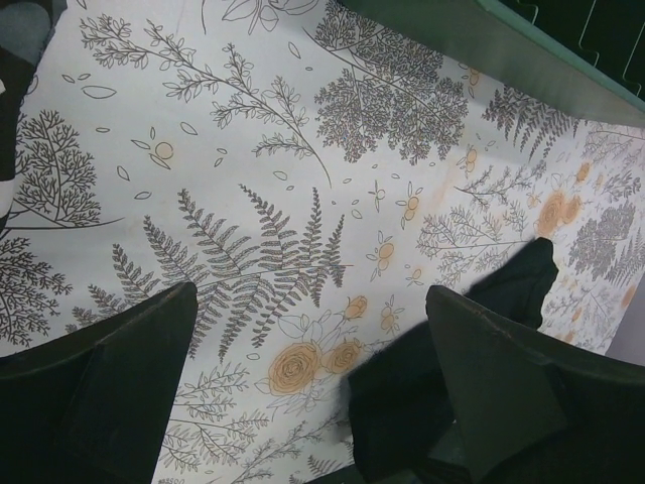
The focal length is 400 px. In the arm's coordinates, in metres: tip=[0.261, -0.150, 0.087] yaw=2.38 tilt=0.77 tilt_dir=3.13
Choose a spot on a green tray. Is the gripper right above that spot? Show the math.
Green tray: pixel (482, 34)
Where the gripper would land: (234, 240)
Offset right in the image ≈ 0.086 m
Offset up in the image ≈ 0.093 m
Image right, in the arm's axes = (cos(yaw), sin(yaw)) = (cos(2.38), sin(2.38)) = (-0.724, 0.690)
Image up, in the arm's axes = (-sin(yaw), cos(yaw)) = (-0.690, -0.724)
Move = offset right × image right + offset up × image up = 0.086 × (-0.724, 0.690) + 0.093 × (-0.690, -0.724) = (-0.126, -0.008) m
Goal = tip + move = (0.261, -0.150) + (-0.126, -0.008) = (0.135, -0.158) m
Distance to move = √((-0.126)² + (-0.008)²) = 0.126 m
Lined up (within 0.02 m)? 0.126 ≥ 0.02, so no
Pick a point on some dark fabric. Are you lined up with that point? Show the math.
Dark fabric: pixel (399, 402)
Where the gripper would land: (234, 240)
Offset right in the image ≈ 0.114 m
Offset up in the image ≈ -0.151 m
Image right, in the arm's axes = (cos(yaw), sin(yaw)) = (cos(2.38), sin(2.38)) = (-0.724, 0.690)
Image up, in the arm's axes = (-sin(yaw), cos(yaw)) = (-0.690, -0.724)
Move = offset right × image right + offset up × image up = 0.114 × (-0.724, 0.690) + (-0.151) × (-0.690, -0.724) = (0.022, 0.188) m
Goal = tip + move = (0.261, -0.150) + (0.022, 0.188) = (0.283, 0.038) m
Distance to move = √(0.022² + 0.188²) = 0.189 m
Lined up (within 0.02 m)? 0.189 ≥ 0.02, so no
